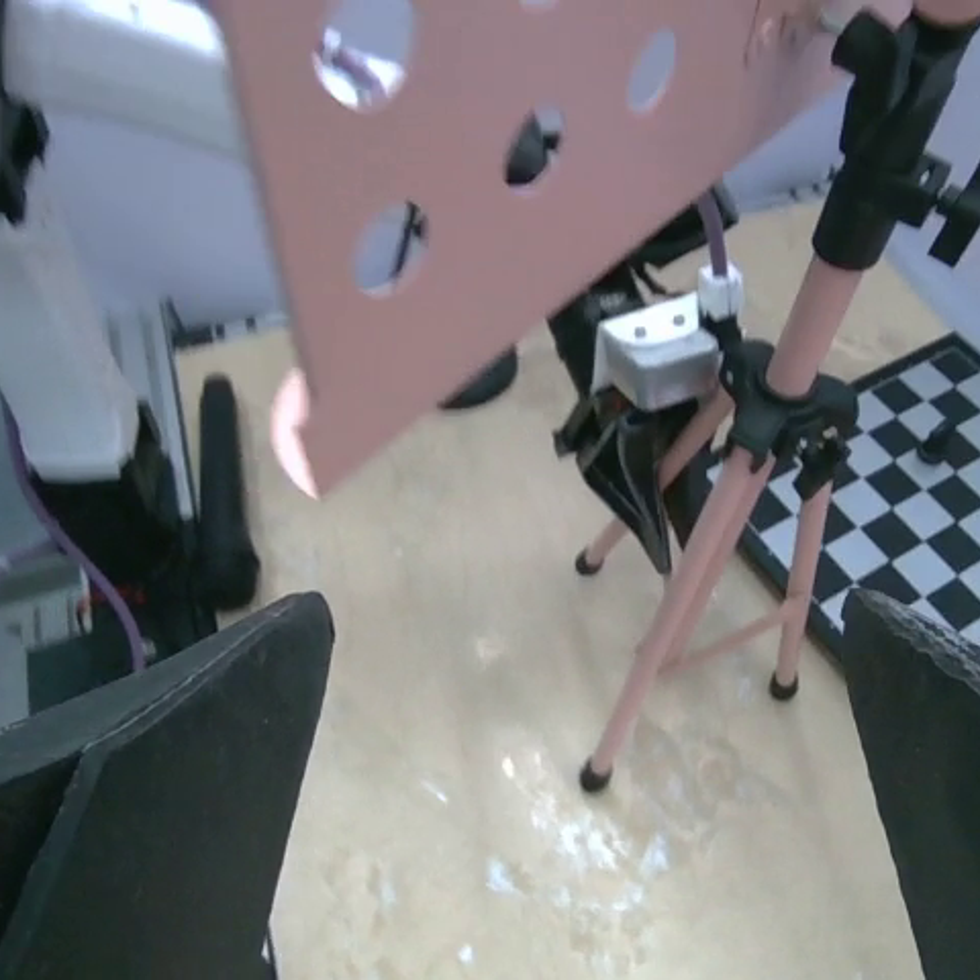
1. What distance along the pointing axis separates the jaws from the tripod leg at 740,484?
That'd be 18.3 centimeters.
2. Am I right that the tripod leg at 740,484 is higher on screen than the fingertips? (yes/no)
Yes.
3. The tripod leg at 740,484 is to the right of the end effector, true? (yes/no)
yes
